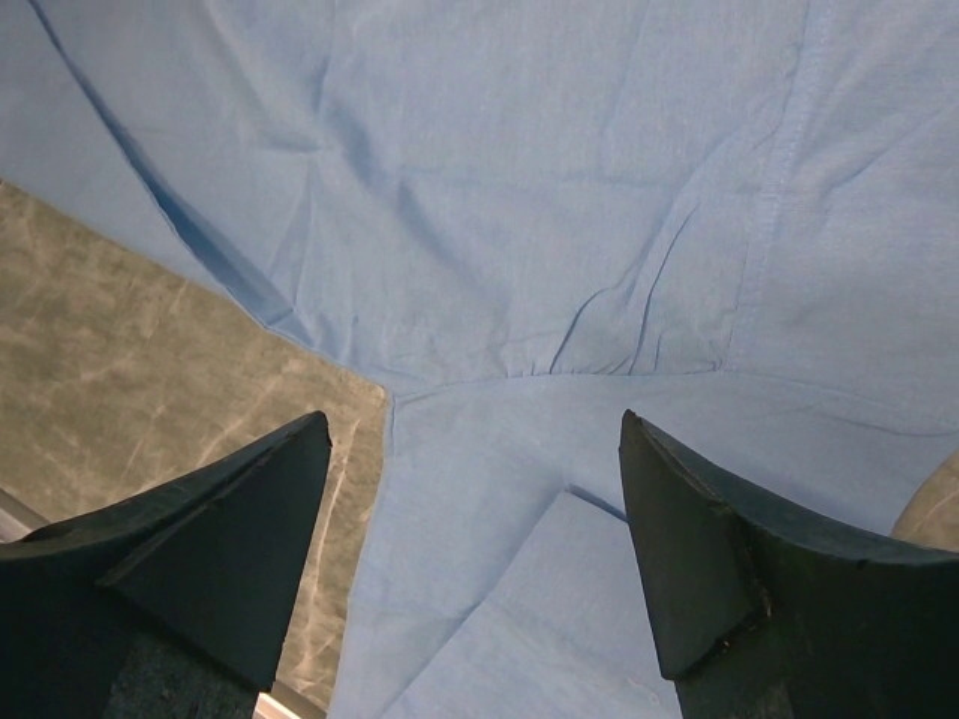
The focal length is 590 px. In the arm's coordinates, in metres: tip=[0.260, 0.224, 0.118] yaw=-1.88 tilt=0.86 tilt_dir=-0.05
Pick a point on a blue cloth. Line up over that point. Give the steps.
Blue cloth: at (558, 216)
Going straight down, the gripper lands at: (554, 387)
Error right in the image ≈ 0.001 m
Error up in the image ≈ 0.072 m
Image right, in the arm's axes = (cos(yaw), sin(yaw)) = (cos(-1.88), sin(-1.88)) = (-0.304, -0.953)
Image up, in the arm's axes = (-sin(yaw), cos(yaw)) = (0.953, -0.304)
Move = error right × image right + error up × image up = 0.001 × (-0.304, -0.953) + 0.072 × (0.953, -0.304) = (0.068, -0.023) m
Goal = tip + move = (0.260, 0.224) + (0.068, -0.023) = (0.328, 0.201) m
Distance to move = √(0.068² + (-0.023)²) = 0.072 m
Already lined up (within 0.02 m)? 0.072 ≥ 0.02, so no
